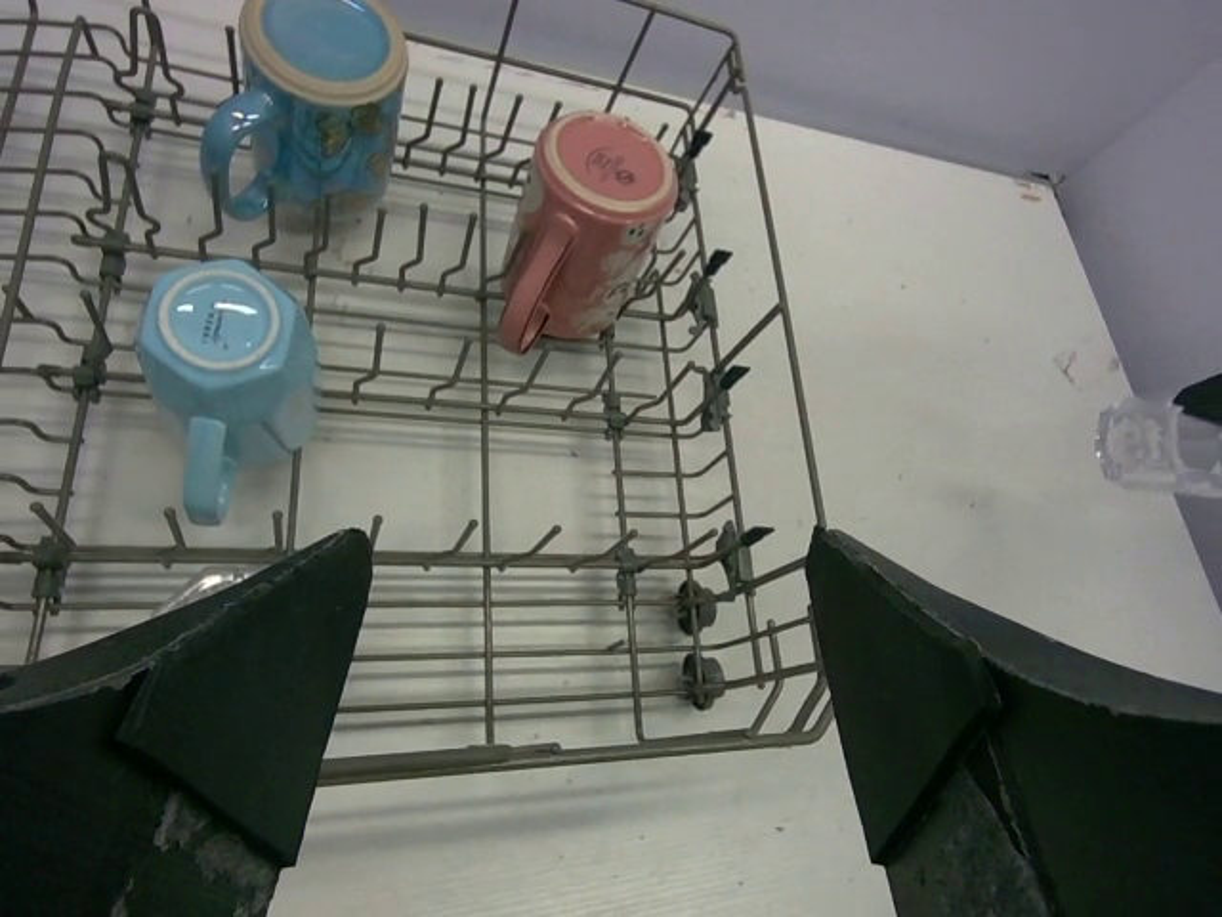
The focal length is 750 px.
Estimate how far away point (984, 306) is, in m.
0.757
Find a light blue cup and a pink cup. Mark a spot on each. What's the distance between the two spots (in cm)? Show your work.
Light blue cup: at (231, 354), depth ≈ 31.7 cm
Pink cup: at (583, 220), depth ≈ 40.6 cm
Difference in the image plane ≈ 16.9 cm
Depth difference = 40.6 - 31.7 = 8.9 cm
Distance = sqrt(difference in the image plane^2 + depth difference^2) = sqrt(16.9^2 + 8.9^2) = 19.1 cm
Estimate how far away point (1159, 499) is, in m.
0.740
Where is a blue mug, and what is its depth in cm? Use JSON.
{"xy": [316, 94], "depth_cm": 37.9}
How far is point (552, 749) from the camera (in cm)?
30.6
